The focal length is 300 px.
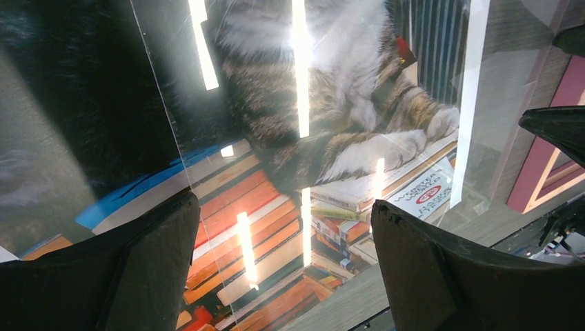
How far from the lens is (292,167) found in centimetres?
17.2

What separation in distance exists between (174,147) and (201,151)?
0.012 meters

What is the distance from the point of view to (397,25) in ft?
0.520

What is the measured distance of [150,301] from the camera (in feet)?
0.317

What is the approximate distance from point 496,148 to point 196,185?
0.279m

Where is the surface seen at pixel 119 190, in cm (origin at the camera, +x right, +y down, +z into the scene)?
(-7.8, 1.1, 13.3)

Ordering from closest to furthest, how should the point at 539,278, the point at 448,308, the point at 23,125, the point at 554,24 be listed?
the point at 539,278 → the point at 448,308 → the point at 23,125 → the point at 554,24

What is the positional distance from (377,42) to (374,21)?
11 millimetres

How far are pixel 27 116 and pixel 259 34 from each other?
0.303 ft

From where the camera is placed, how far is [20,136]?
107mm

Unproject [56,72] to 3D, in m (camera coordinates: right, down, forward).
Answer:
(-0.083, -0.033, 0.103)

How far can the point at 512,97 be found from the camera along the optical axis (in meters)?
0.254

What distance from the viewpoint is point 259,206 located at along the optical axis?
175mm

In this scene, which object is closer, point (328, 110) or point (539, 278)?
point (539, 278)

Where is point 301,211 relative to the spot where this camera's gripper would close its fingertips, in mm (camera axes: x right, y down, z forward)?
(9, 11, 43)

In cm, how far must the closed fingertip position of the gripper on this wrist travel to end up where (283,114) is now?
4.5

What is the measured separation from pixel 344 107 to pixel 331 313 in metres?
0.209

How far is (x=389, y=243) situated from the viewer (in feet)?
0.392

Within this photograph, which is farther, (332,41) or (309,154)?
(309,154)

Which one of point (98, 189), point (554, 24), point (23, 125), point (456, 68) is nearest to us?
point (23, 125)

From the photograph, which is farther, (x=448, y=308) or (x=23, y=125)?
(x=23, y=125)

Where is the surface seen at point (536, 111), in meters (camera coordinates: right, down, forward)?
(0.169, -0.038, 0.204)

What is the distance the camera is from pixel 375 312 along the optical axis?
331 millimetres

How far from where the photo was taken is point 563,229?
0.511m

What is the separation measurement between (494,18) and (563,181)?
304 mm

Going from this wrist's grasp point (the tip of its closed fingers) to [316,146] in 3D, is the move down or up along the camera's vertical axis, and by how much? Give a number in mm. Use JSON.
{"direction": "up", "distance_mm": 30}

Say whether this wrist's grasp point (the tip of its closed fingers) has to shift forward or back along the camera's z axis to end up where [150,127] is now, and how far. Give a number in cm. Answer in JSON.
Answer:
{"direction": "back", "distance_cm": 2.3}
